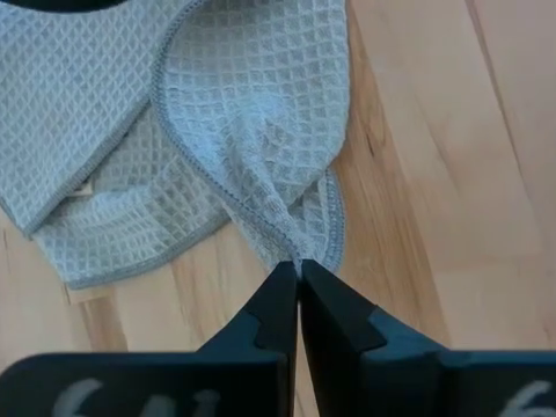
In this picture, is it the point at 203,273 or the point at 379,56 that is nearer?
the point at 379,56

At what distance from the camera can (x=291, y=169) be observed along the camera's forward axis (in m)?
0.17

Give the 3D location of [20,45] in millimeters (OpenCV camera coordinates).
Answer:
(-152, -96, 214)

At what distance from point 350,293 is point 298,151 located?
0.336ft

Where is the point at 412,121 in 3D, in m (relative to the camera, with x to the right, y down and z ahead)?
(0.059, -0.038, 0.168)

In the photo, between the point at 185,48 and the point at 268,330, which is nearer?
the point at 268,330

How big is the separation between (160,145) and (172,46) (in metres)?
0.05

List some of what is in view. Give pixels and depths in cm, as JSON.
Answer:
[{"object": "pale grey waffle-weave microfiber towel", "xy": [235, 139], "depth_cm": 17.9}]

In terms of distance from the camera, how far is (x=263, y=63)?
0.18 metres

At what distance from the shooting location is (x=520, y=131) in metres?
0.15

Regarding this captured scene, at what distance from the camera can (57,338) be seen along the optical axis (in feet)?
0.77

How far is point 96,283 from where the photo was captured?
217 millimetres

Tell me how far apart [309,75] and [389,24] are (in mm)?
41

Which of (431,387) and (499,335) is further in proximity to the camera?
(499,335)

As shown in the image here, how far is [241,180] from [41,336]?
185 millimetres

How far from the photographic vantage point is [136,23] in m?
0.20

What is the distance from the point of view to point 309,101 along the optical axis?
0.18 m

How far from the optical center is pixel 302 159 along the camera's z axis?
0.17 m
